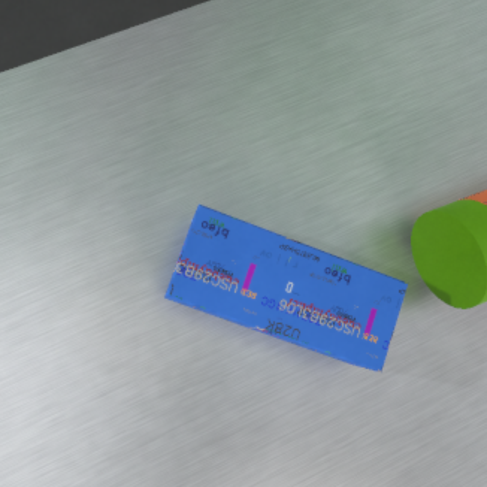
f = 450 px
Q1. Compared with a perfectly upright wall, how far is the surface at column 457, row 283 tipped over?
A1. 0°

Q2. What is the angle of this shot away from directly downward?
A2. 14°

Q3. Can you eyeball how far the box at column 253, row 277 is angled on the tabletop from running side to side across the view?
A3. 19°

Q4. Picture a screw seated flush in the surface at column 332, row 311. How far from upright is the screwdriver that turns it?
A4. 0°

